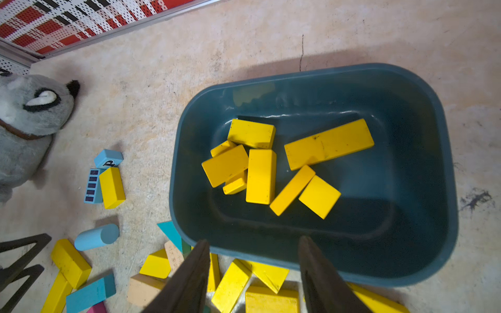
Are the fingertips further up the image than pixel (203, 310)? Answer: yes
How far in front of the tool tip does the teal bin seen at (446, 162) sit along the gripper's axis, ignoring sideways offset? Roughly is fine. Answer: 2 inches
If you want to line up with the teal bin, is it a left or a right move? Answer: right
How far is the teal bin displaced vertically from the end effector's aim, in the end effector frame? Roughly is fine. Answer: up by 1 inch
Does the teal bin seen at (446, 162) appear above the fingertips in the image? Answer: yes
